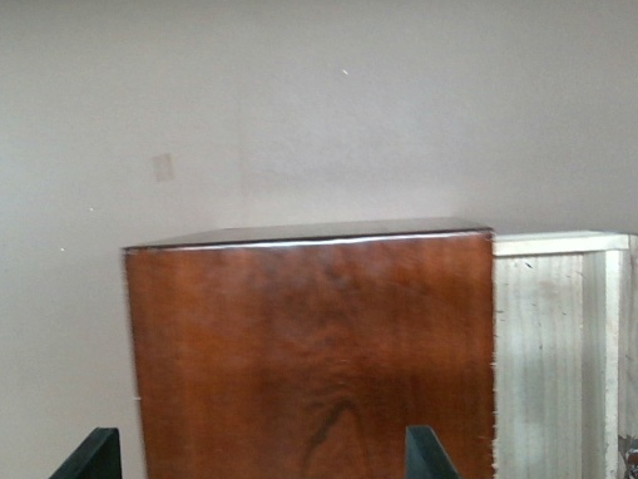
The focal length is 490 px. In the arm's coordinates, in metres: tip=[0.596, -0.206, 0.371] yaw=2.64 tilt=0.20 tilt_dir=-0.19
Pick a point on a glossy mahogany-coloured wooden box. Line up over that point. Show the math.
Glossy mahogany-coloured wooden box: pixel (292, 344)
Going straight down, the gripper lands at: (327, 315)
Error right in the image: about -0.024 m
Error up in the image: about -0.021 m
Image right, in the arm's axes = (cos(yaw), sin(yaw)) = (cos(2.64), sin(2.64)) = (-0.877, 0.481)
Image up, in the arm's axes = (-sin(yaw), cos(yaw)) = (-0.481, -0.877)
Move = error right * image right + error up * image up = -0.024 * (-0.877, 0.481) + (-0.021) * (-0.481, -0.877) = (0.031, 0.007) m
New position = tip + move = (0.596, -0.206) + (0.031, 0.007) = (0.627, -0.199) m
Length of the move = sqrt(0.031^2 + 0.007^2) = 0.032 m
Lined up already (within 0.02 m)? 0.032 >= 0.02, so no
